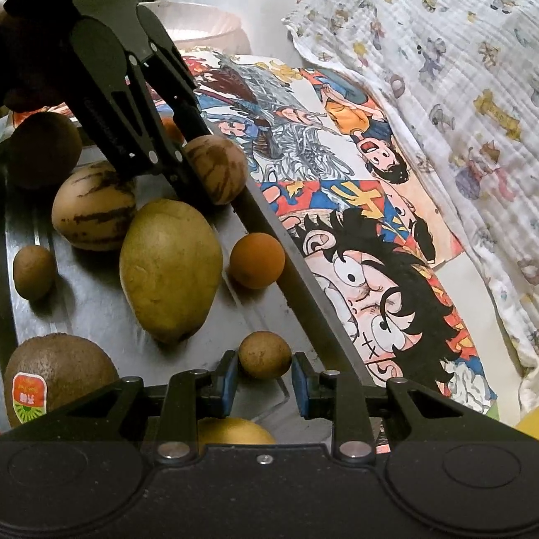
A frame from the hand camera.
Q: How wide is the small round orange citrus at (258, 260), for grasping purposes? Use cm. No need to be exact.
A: Close to 3cm.
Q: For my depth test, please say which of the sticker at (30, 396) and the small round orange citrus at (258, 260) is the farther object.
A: I think the small round orange citrus.
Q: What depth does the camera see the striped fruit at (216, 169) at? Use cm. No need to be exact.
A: About 19cm from the camera.
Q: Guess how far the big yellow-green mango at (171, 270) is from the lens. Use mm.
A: About 132mm.
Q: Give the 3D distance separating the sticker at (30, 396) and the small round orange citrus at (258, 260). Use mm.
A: Straight line: 139mm.
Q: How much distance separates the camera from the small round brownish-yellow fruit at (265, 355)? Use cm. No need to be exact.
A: The camera is 15cm from the small round brownish-yellow fruit at (265, 355).
